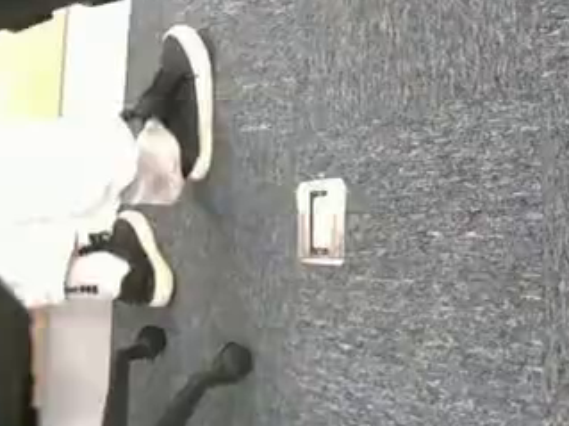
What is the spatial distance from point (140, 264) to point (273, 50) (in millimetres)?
559

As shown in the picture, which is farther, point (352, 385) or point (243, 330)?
point (243, 330)

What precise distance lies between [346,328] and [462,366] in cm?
22.3

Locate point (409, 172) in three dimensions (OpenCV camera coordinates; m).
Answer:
(0.151, -0.049, 0.921)

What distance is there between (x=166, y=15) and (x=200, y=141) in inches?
12.80

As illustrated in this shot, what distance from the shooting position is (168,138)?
1.453 m

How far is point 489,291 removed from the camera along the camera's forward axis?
0.800 m

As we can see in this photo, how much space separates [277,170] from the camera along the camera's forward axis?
119.1cm

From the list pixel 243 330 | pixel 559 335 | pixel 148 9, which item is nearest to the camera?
pixel 559 335

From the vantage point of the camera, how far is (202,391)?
1234 millimetres

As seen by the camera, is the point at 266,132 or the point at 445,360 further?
the point at 266,132

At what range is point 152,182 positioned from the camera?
1445 millimetres

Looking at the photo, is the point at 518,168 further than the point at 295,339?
No

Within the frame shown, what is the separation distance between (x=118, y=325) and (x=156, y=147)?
466 mm

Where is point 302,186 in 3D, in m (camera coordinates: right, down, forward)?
(0.030, -0.039, 1.130)

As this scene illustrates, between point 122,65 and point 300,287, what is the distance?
2.738 feet

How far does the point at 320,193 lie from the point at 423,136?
0.229m

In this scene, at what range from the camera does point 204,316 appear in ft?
4.504

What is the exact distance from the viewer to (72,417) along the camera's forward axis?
1.809 meters

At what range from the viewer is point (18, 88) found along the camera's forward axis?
170.5 centimetres

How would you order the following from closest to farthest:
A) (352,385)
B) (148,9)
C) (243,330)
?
(352,385) < (243,330) < (148,9)

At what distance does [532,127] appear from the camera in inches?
29.46

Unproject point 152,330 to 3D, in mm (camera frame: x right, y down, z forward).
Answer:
(-232, 213, 1516)
